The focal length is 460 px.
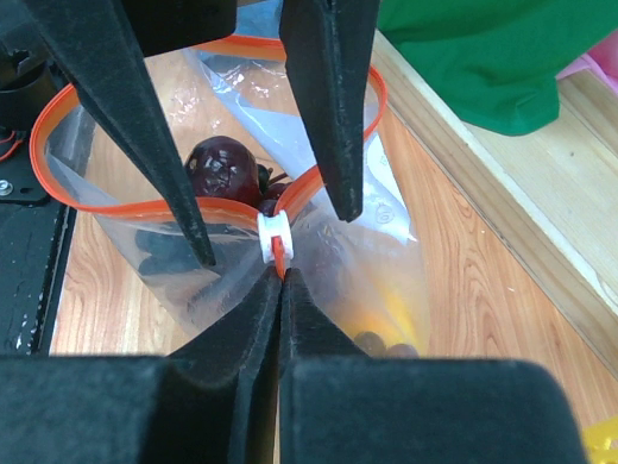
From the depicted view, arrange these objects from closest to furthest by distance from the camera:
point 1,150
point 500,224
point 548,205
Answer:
point 1,150 < point 500,224 < point 548,205

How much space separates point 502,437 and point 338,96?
0.111 meters

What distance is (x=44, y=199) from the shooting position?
1.316ft

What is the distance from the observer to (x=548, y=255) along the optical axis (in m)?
0.435

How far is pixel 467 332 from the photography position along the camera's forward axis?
0.425 m

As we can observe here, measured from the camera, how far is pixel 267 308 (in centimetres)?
10.7

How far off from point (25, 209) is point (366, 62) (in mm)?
379

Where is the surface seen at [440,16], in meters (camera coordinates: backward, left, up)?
(-0.488, -0.141, 0.231)

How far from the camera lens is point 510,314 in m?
0.441

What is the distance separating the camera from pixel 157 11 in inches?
5.43

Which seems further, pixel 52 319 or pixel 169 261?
pixel 52 319

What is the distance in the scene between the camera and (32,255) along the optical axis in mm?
383

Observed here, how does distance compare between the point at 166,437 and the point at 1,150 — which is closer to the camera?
the point at 166,437

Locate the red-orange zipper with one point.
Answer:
(37, 155)

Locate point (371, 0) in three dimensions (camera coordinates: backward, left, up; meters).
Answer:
(-0.118, -0.016, 0.060)

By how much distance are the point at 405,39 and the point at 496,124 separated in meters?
0.146

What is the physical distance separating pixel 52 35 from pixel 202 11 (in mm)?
63

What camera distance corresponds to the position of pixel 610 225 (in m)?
0.511
